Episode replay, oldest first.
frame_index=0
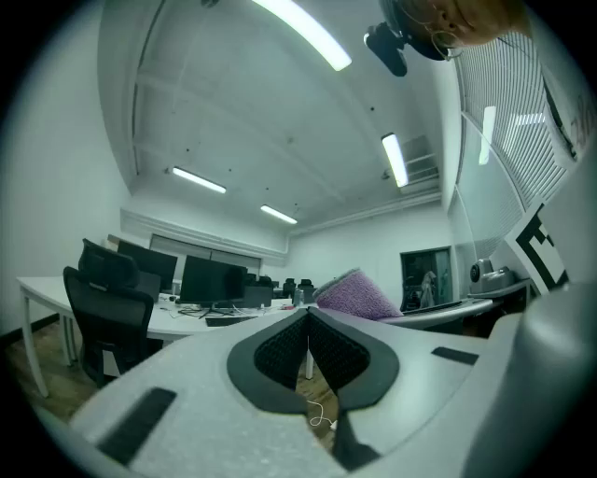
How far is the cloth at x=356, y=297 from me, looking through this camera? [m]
0.12
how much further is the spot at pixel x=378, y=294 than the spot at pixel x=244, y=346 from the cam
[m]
0.06
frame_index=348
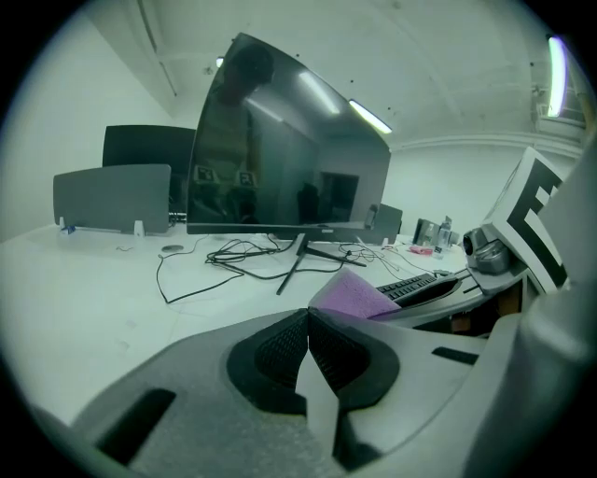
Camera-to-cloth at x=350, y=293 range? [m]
0.13
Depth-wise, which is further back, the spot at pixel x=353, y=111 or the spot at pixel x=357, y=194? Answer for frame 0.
spot at pixel x=357, y=194
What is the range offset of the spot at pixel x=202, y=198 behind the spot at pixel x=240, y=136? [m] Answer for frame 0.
1.31
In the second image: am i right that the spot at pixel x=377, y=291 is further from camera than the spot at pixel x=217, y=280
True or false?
False
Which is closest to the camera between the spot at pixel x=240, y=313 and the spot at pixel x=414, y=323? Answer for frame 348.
spot at pixel x=414, y=323
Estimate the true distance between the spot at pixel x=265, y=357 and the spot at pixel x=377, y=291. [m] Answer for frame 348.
0.12
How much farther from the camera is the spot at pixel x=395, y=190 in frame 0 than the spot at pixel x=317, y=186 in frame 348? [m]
2.86
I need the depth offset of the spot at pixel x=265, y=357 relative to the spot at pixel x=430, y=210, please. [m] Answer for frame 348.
-2.27
